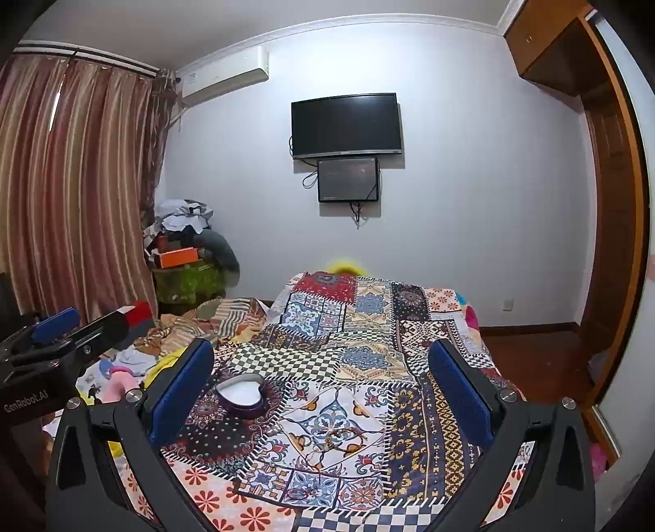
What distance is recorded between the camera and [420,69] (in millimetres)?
1259

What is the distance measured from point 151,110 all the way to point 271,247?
5.713ft

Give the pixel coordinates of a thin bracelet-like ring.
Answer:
(340, 438)

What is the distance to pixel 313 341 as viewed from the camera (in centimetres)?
77.3

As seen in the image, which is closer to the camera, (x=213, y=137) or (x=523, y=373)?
(x=523, y=373)

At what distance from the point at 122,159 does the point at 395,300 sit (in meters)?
2.167

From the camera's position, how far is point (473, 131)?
128.9 centimetres

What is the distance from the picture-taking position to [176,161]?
6.286ft

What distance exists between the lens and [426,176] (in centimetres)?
146.6

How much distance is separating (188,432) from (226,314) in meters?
0.944

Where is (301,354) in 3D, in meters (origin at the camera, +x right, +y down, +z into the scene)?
(-0.044, 0.198, 0.577)

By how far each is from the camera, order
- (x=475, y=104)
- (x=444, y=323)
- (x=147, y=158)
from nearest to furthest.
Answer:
(x=444, y=323) < (x=475, y=104) < (x=147, y=158)

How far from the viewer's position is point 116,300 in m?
1.461

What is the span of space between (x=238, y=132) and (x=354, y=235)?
1223 mm

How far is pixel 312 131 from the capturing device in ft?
4.991

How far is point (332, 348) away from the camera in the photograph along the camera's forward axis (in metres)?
0.651

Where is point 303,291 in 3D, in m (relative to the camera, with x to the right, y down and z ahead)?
(-0.061, 0.078, 0.965)

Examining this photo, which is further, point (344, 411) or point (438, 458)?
point (344, 411)
